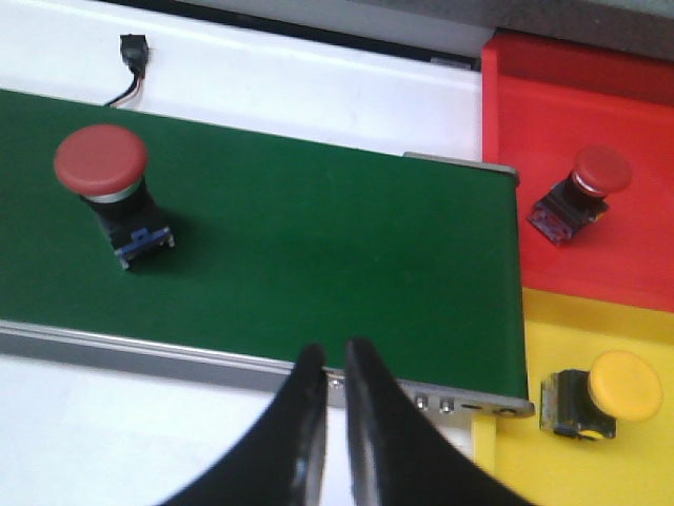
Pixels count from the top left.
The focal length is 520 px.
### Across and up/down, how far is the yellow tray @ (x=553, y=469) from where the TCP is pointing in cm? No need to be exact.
13 right / 18 down

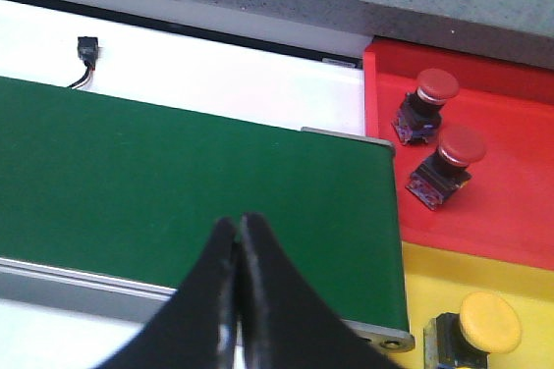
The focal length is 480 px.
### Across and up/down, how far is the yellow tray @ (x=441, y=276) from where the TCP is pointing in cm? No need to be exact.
16 right / 18 down

